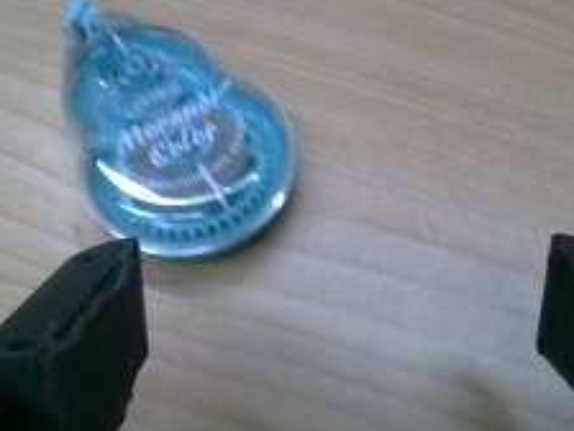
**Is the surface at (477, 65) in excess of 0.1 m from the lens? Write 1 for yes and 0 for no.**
1

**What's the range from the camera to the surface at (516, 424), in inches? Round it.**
Estimated at 5 in.

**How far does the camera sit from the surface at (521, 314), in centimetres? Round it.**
Approximately 13 cm.

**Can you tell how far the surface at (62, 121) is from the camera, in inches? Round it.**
About 6 in.

